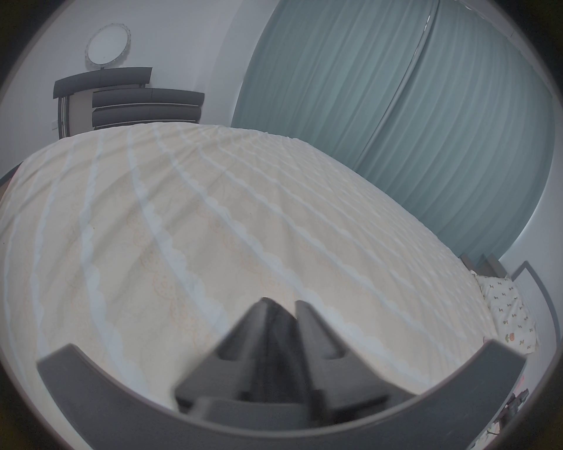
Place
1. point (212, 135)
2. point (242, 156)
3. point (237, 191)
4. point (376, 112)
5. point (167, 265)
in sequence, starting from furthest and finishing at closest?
point (376, 112) > point (212, 135) > point (242, 156) > point (237, 191) > point (167, 265)

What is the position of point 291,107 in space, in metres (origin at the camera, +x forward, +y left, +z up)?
(1.289, -0.105, 1.179)

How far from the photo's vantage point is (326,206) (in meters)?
0.310

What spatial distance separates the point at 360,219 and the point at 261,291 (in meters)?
0.299

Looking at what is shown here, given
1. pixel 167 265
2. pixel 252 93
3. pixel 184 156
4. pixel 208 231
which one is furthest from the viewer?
pixel 252 93

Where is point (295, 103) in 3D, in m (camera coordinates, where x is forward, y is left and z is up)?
(1.250, -0.144, 1.196)

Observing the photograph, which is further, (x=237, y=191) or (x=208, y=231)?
(x=237, y=191)

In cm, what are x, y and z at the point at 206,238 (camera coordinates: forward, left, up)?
(14.8, 7.6, -1.4)

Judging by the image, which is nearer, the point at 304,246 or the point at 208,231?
the point at 208,231

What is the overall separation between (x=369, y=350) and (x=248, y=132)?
73.5cm

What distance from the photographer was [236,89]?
1437 mm

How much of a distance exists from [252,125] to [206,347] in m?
2.048

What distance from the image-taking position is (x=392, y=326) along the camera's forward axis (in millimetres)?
141

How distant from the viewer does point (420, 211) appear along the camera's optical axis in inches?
37.64

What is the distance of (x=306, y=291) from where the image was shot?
14.6cm

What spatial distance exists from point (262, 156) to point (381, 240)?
1.224ft

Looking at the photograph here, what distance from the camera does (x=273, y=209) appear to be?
232mm

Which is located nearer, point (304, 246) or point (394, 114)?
point (304, 246)

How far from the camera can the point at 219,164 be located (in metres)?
0.284

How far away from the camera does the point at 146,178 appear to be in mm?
173

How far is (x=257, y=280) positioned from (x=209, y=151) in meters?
0.320

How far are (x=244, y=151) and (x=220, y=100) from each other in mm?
1783

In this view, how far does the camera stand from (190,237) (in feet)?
0.462
